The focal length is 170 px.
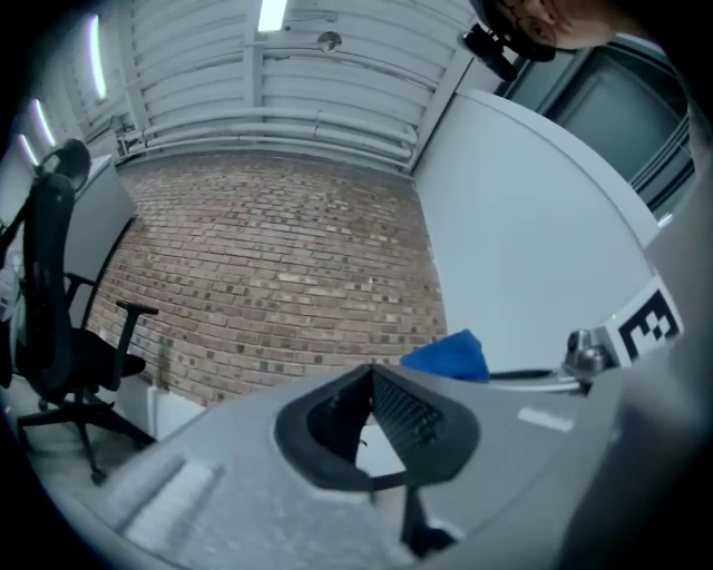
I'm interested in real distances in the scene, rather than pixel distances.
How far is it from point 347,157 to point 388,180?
48.6 centimetres

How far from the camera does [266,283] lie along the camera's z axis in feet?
2.618

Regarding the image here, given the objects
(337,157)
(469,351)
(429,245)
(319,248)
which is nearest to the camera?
(469,351)

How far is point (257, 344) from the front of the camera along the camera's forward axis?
669 millimetres

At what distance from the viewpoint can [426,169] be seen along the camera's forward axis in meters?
1.411

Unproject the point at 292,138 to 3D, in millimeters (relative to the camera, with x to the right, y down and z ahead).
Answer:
(-642, -1353, 1214)

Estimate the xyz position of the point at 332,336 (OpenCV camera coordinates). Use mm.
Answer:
(-138, 260, 781)

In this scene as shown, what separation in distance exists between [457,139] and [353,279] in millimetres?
1340

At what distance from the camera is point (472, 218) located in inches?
33.75

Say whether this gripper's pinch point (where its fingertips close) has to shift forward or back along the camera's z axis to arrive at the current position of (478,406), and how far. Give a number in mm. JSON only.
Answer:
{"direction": "back", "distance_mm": 62}

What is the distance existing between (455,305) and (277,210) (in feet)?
4.241

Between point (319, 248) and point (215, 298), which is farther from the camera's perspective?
point (319, 248)

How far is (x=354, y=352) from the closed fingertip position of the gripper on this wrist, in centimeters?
72.6

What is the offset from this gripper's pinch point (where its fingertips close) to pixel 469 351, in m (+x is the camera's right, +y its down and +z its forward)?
(0.095, 0.012, 0.028)

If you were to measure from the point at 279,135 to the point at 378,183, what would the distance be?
41.84 inches

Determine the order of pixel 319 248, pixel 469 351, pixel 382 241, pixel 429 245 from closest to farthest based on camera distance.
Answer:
pixel 469 351 < pixel 319 248 < pixel 382 241 < pixel 429 245

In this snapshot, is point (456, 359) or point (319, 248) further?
point (319, 248)

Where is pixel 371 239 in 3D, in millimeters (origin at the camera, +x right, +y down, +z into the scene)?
(69, -290, 1104)

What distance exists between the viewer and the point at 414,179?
64.02 inches

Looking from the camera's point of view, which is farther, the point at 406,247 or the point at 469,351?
the point at 406,247

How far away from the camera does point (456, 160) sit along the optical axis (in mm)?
987

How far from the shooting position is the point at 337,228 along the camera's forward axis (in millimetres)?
1066

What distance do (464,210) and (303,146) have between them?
5.119 ft

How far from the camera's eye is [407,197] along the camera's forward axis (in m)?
1.462

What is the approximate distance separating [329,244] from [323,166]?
931 mm

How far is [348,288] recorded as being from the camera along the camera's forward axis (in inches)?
35.81

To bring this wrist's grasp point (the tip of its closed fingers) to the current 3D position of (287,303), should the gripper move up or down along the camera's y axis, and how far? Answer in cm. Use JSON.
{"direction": "down", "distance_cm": 4.8}
